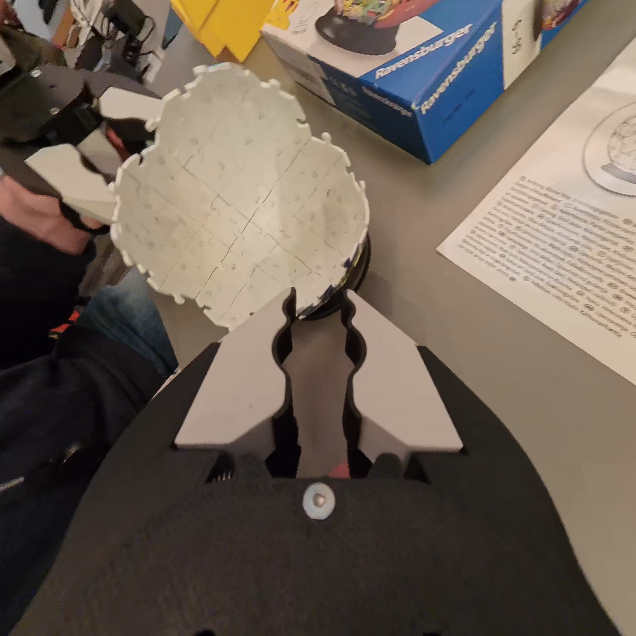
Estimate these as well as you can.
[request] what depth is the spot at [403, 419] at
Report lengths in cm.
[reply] 6.9 centimetres
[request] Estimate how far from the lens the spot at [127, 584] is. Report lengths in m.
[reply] 0.040 metres
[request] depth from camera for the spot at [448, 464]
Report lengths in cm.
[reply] 6.0 centimetres
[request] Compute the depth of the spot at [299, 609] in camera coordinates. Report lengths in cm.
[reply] 3.8 centimetres
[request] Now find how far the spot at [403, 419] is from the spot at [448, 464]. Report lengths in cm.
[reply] 1.3 centimetres
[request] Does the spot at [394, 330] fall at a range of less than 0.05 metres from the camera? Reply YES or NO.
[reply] NO
